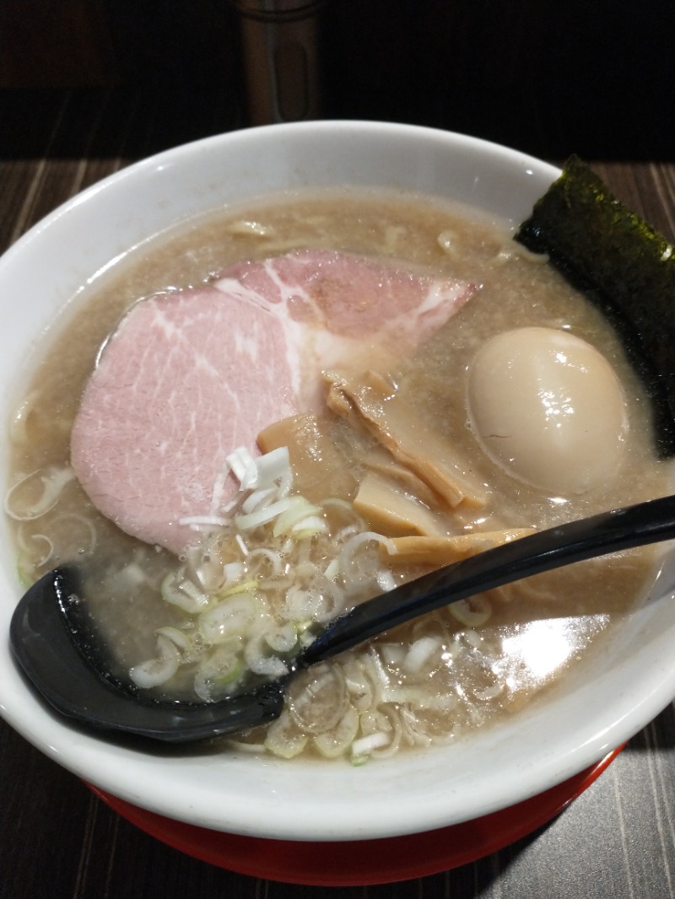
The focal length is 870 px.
Query: Planning a pinch grasp on the soft boiled egg at (548, 408): how wide is it? In inches, please. Tell me briefly.
Result: Just about 1.7 in.
Query: the chashu pork slice or the white onion piece at (228, 618) nearer to camera
Tell me briefly.
Result: Closer: the white onion piece
Query: What's the camera depth reading for the soft boiled egg at (548, 408)? In inches, please. Tell me briefly.
Result: That's 9.7 in.
Query: Is the chashu pork slice or the white onion piece at (228, 618) the larger object? Tell me briefly.
Result: Going with the chashu pork slice.
